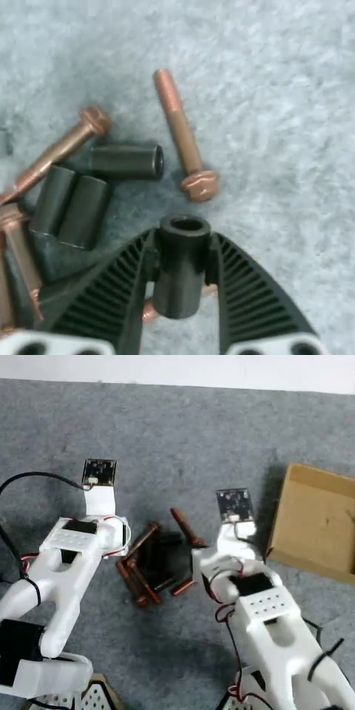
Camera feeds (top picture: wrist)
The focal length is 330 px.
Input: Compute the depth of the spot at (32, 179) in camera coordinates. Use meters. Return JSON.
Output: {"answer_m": 0.182}
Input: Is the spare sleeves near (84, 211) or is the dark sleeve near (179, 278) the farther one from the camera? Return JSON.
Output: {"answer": "spare sleeves"}
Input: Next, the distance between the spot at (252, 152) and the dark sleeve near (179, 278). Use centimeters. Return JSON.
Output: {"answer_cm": 7.6}
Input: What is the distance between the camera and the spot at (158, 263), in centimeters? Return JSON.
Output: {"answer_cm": 11.7}
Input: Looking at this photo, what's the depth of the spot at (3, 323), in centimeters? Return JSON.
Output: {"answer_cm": 16.6}
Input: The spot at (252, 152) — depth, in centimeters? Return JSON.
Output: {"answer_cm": 16.7}
